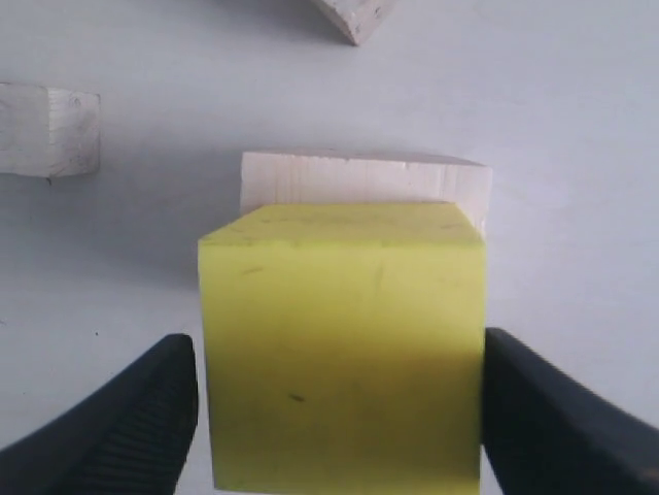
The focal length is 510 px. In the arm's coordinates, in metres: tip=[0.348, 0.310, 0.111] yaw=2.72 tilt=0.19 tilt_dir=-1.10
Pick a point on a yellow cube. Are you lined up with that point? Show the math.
Yellow cube: pixel (344, 309)
Where the gripper would land: (334, 370)
Error right in the image ≈ 0.003 m
Error up in the image ≈ 0.022 m
Image right, in the arm's axes = (cos(yaw), sin(yaw)) = (cos(2.72), sin(2.72)) = (-0.912, 0.409)
Image up, in the arm's axes = (-sin(yaw), cos(yaw)) = (-0.409, -0.912)
Move = error right * image right + error up * image up = 0.003 * (-0.912, 0.409) + 0.022 * (-0.409, -0.912) = (-0.012, -0.019) m
Target = tip + move = (0.348, 0.310) + (-0.012, -0.019) = (0.336, 0.291) m
Distance to move = sqrt((-0.012)^2 + (-0.019)^2) = 0.022 m
Lined up (within 0.02 m)? 0.022 >= 0.02, so no
